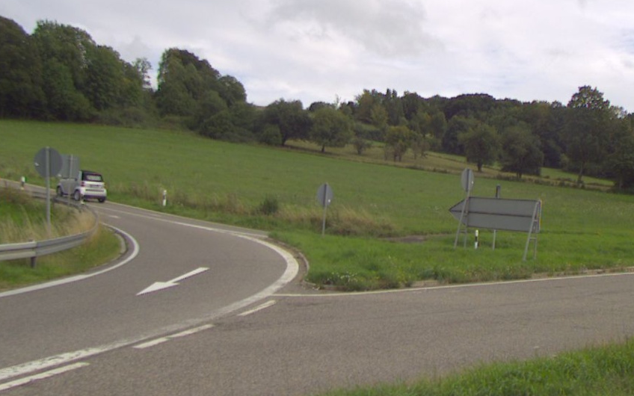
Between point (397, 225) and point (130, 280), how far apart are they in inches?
876

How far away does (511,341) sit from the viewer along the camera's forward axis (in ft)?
29.5

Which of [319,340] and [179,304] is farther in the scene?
[179,304]

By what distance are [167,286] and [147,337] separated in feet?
18.6

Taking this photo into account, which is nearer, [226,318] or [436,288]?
[226,318]

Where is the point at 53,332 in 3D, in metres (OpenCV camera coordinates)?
(-3.29, 1.62, 9.32)

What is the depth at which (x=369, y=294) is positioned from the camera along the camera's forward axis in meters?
14.2

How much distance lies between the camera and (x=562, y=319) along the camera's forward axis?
36.1 feet

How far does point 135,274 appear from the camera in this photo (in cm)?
1634

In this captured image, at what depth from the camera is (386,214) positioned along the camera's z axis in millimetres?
40674

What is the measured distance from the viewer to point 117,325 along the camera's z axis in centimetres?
987

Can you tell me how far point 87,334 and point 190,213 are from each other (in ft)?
94.5

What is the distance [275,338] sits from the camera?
8906mm

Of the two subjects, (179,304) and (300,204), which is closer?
(179,304)

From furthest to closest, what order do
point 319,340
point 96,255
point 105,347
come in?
1. point 96,255
2. point 319,340
3. point 105,347

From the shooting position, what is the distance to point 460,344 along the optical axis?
28.5 ft

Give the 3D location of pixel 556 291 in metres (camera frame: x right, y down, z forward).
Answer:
(4.99, 1.88, 15.23)

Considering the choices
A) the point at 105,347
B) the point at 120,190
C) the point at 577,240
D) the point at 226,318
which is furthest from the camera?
the point at 120,190

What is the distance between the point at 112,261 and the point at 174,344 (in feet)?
36.1

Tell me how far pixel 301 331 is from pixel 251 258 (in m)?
11.1

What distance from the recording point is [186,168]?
77.1m

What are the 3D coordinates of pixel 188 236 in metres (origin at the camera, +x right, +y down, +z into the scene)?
(-4.52, 1.32, 26.16)

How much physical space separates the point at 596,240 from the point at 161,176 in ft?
124
